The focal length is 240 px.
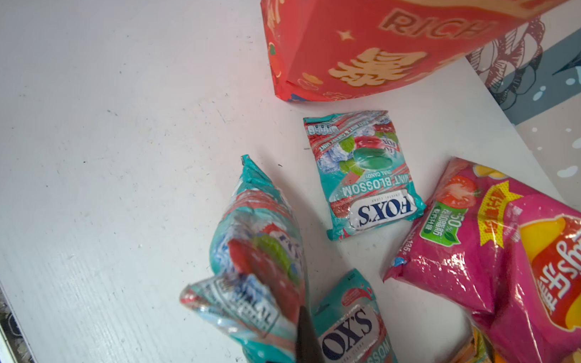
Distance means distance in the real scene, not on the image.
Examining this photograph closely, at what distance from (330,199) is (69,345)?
248mm

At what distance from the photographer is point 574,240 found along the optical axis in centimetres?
22.2

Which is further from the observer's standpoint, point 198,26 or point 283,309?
point 198,26

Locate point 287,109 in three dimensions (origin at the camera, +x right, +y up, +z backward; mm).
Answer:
(-3, 85, -304)

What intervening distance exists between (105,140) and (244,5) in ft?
0.79

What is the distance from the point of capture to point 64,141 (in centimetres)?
22.0

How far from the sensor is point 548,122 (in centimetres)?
42.8

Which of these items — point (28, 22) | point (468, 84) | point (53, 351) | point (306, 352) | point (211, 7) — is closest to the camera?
point (306, 352)

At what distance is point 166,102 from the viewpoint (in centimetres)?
25.8

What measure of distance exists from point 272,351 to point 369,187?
22.1 cm

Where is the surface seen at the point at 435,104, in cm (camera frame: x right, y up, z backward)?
(24.5, 12.1, -39.9)

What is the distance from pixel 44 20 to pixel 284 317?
0.35m

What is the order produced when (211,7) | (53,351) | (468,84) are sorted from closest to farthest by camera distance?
(53,351) < (211,7) < (468,84)

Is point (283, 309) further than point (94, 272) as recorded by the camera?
No

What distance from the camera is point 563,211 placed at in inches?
9.13

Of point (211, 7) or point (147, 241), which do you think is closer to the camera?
point (147, 241)

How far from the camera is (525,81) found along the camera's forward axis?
1.409 feet

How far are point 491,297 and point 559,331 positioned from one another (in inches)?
1.88

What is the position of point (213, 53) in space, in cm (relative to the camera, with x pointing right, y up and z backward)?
(-9.4, 14.6, -29.2)

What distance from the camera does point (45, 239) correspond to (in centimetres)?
19.7

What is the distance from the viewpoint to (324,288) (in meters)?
0.26

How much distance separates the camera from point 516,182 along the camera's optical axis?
0.26m

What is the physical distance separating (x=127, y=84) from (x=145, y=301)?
0.657ft
